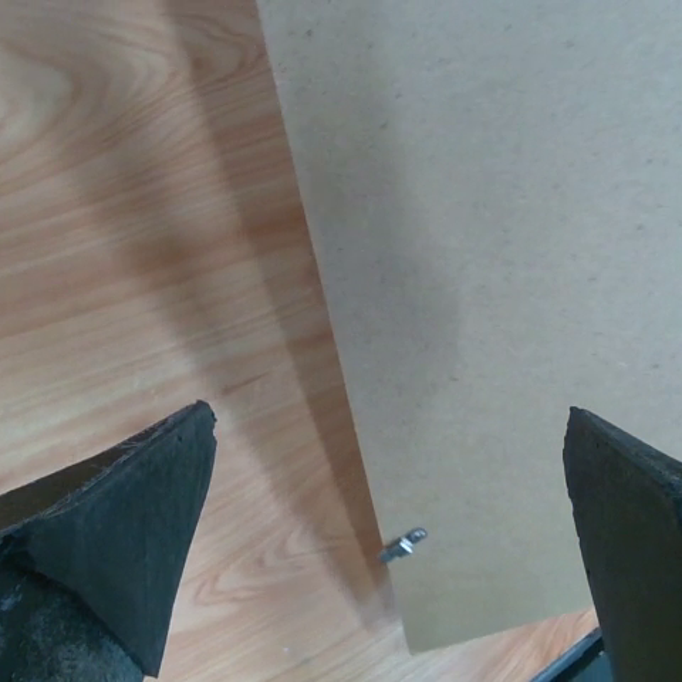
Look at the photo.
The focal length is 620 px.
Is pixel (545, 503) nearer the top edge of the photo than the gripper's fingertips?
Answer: No.
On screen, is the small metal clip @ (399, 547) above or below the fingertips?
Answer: In the frame, the small metal clip @ (399, 547) is below the fingertips.
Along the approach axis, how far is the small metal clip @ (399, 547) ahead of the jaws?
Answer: 16 millimeters or so.
